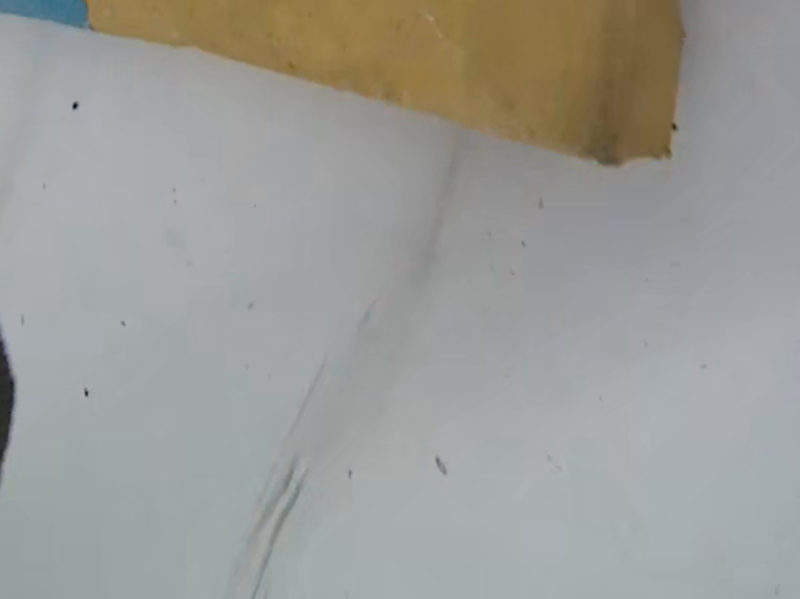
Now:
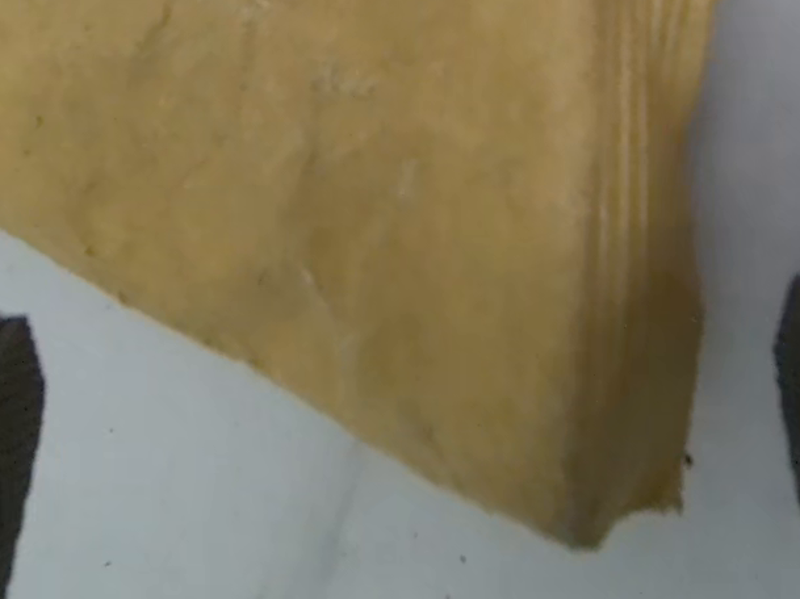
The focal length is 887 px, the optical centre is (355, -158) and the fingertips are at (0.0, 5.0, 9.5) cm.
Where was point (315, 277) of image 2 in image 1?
[435, 18]
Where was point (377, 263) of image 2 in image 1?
[477, 5]
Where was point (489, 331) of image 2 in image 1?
[550, 32]
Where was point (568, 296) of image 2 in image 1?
[600, 5]
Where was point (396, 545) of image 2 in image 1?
[474, 243]
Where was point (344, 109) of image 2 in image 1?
out of view
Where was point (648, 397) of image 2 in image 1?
[648, 80]
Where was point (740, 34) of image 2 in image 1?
out of view
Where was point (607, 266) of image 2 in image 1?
out of view
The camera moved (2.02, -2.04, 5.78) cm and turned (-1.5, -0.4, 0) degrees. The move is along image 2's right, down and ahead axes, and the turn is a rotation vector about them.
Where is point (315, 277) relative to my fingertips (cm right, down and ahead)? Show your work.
Match in image 1: (435, 18)
Lens distortion: small
With the camera's turn undone = (435, 18) rotated by (1.5, 0.4, 0) degrees = (441, -6)
Parallax in y = -6 − 277 = -283 px
Pixels from centre = -6 − (-158) = 152 px
Depth = (focal length × move down − pixels from centre × move ahead) ÷ parallax = (887 × (-2.04) − 152 × 5.78) ÷ (-283) = (-1809.48 − 878.56) ÷ (-283) = -2688.04 ÷ (-283) = 9.5 cm
Right of the camera ≈ -0.4 cm
Down from the camera ≈ 4.4 cm
Offset = (right, down, depth) − fingertips = (-0.4, 4.4, 9.5) − (0.0, 5.0, 9.5) = (-0.4, -0.6, 0.0) cm
Between the fingers? yes
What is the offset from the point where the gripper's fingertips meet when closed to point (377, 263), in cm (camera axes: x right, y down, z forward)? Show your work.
Match in image 1: (477, 5)
Lens distortion: small
With the camera's turn undone = (477, 5) rotated by (1.5, 0.4, 0) degrees = (483, -19)
Parallax in y = -19 − 263 = -282 px
Pixels from centre = -19 − (-158) = 139 px
Depth = (focal length × move down − pixels from centre × move ahead) ÷ parallax = (887 × (-2.04) − 139 × 5.78) ÷ (-282) = (-1809.48 − 803.42) ÷ (-282) = -2612.9 ÷ (-282) = 9.3 cm
Right of the camera ≈ 0.2 cm
Down from the camera ≈ 4.1 cm
Offset = (right, down, depth) − fingertips = (0.2, 4.1, 9.3) − (0.0, 5.0, 9.5) = (0.2, -0.9, -0.2) cm
Between the fingers? yes
